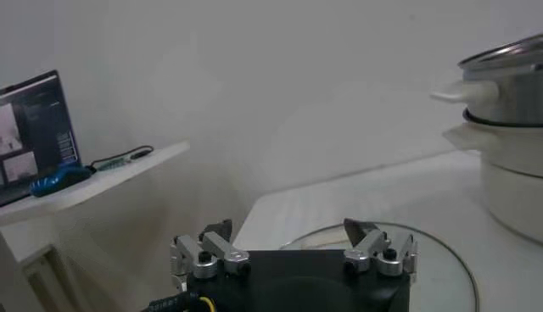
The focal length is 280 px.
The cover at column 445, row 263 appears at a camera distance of thirty-four centimetres.
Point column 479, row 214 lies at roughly forty-one centimetres from the camera.
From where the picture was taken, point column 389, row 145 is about sixty-nine centimetres away.
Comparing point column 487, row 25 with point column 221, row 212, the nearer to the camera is point column 487, row 25.
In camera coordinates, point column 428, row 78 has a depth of sixty-four centimetres.
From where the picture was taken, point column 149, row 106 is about seventy-seven centimetres away.
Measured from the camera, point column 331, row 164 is seventy-three centimetres away.
